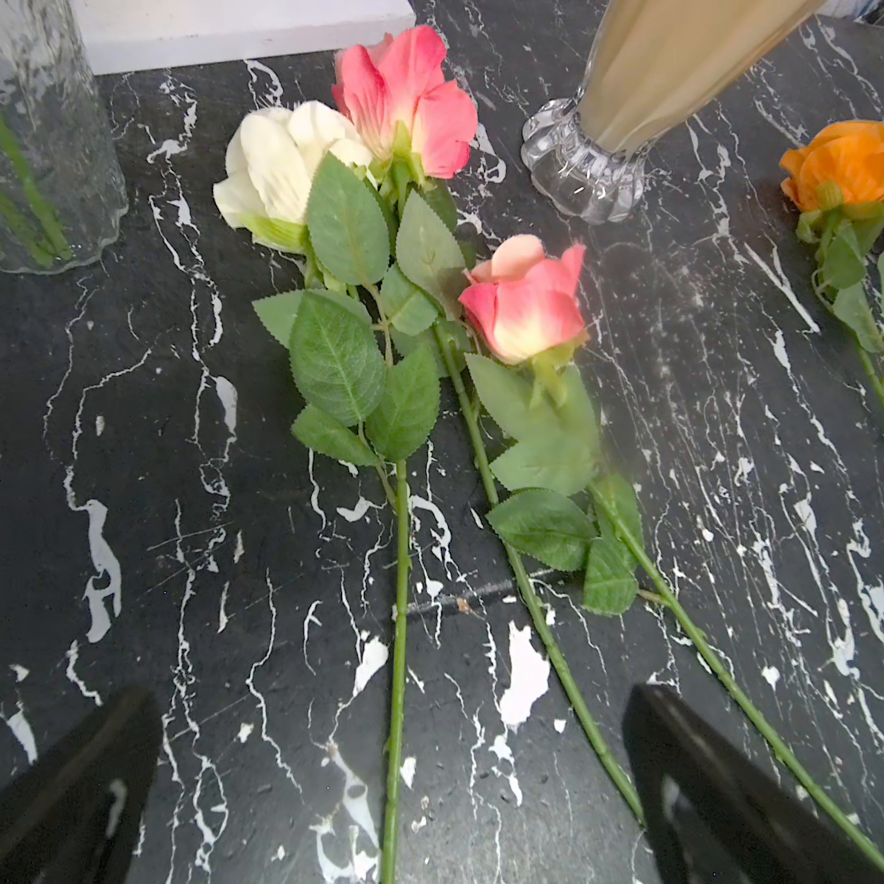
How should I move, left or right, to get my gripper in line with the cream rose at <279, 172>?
To center on the cream rose at <279, 172>, the arm must translate left.
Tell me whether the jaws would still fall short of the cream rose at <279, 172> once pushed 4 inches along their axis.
Yes.
